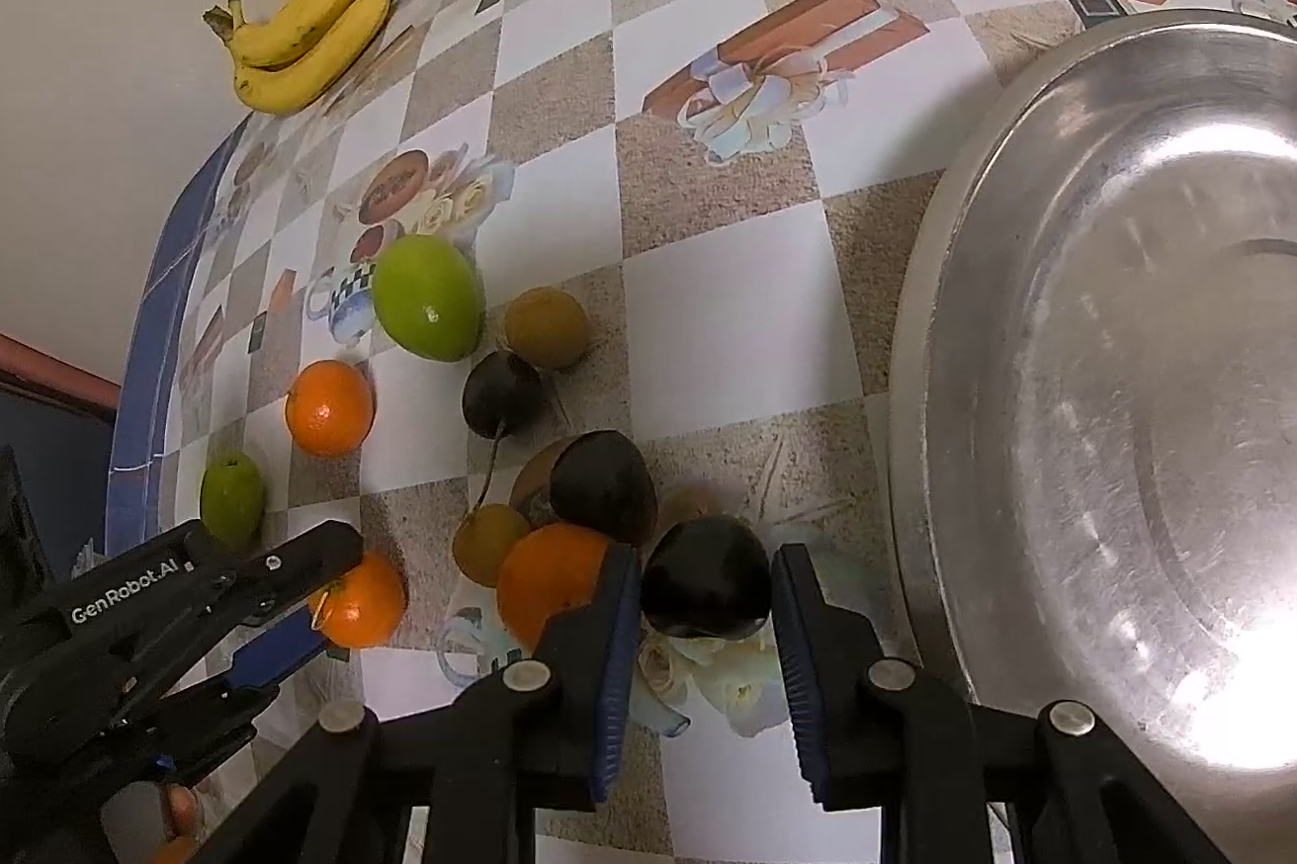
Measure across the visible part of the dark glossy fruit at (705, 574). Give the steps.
Real size ≈ 2.6 cm
Endpoints: (705, 516), (705, 636)
Size in the image = 636 - 516 = 120 px
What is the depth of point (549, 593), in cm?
13.9
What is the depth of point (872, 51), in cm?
17.1
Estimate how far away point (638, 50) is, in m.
0.21
